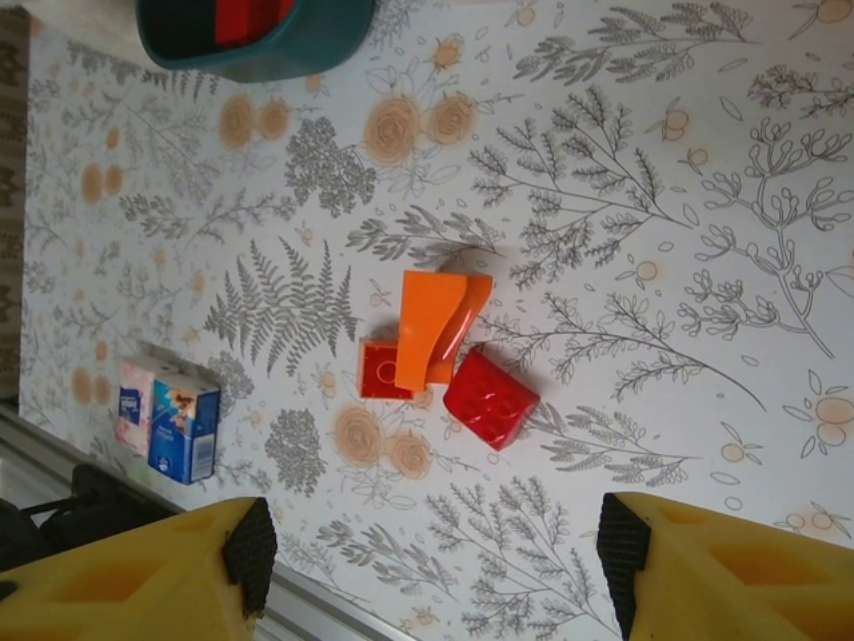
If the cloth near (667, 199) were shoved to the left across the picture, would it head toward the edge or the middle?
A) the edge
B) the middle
B)
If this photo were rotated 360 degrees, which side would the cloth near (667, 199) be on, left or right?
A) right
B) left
A)
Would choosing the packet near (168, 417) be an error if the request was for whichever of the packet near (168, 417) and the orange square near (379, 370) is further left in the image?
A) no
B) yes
A)
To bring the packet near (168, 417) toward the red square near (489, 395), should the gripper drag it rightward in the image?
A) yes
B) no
A)
